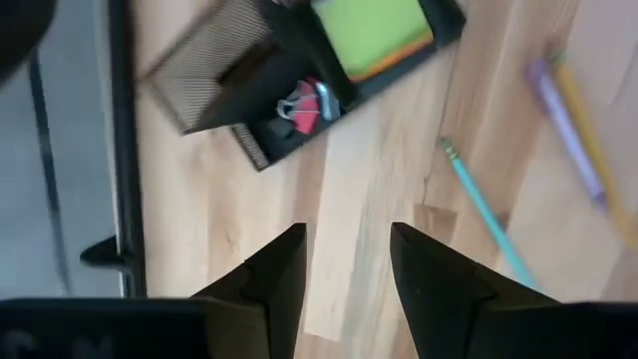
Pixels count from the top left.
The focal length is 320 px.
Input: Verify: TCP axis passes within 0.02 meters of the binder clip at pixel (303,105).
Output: no
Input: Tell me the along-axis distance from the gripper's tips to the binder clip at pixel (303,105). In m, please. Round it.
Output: 0.21 meters
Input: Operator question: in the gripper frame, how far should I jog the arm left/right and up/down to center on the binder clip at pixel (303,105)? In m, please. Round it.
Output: left: 0.03 meters; up: 0.02 meters
